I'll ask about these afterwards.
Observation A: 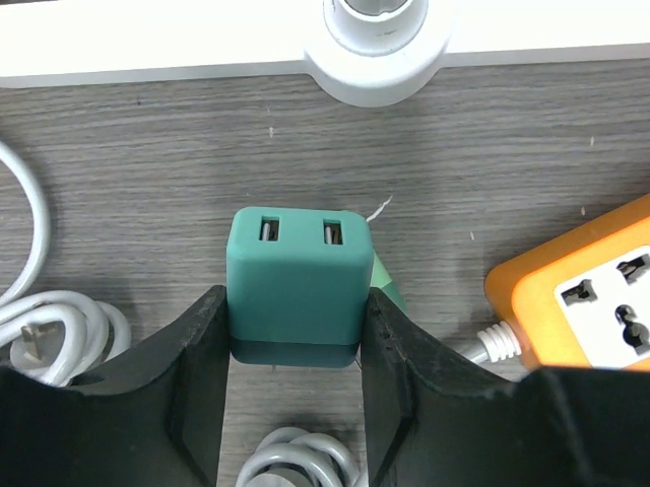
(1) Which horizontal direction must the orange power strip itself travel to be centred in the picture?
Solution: Left
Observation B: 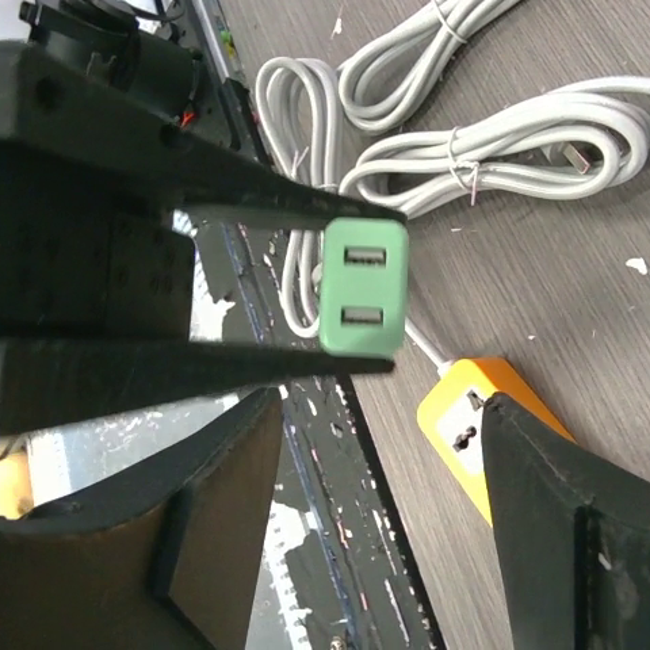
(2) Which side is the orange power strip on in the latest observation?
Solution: Right
